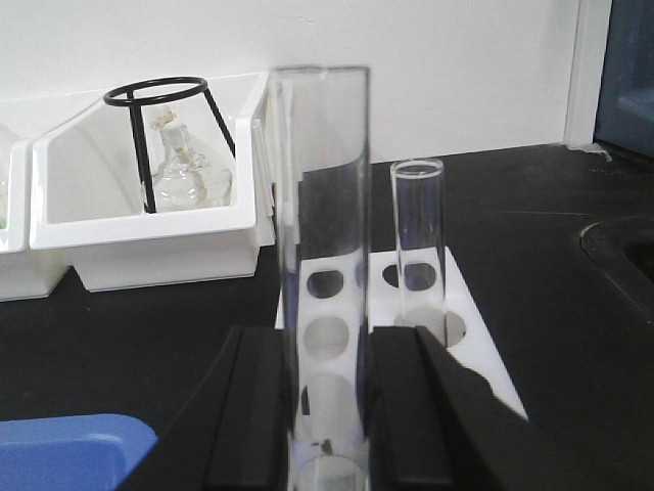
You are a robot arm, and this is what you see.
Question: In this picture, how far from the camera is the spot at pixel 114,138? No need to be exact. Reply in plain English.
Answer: Measured from the camera, the spot at pixel 114,138 is 0.46 meters away.

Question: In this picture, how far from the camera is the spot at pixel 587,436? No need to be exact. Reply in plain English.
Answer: Measured from the camera, the spot at pixel 587,436 is 0.24 meters away.

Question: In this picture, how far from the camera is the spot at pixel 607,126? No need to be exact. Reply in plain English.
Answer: Measured from the camera, the spot at pixel 607,126 is 0.52 meters away.

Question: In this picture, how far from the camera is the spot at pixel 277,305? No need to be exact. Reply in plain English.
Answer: Measured from the camera, the spot at pixel 277,305 is 0.35 meters away.

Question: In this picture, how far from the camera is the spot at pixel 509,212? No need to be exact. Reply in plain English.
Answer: Measured from the camera, the spot at pixel 509,212 is 0.43 meters away.

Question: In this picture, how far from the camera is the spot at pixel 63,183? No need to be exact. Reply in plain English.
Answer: Measured from the camera, the spot at pixel 63,183 is 0.37 meters away.

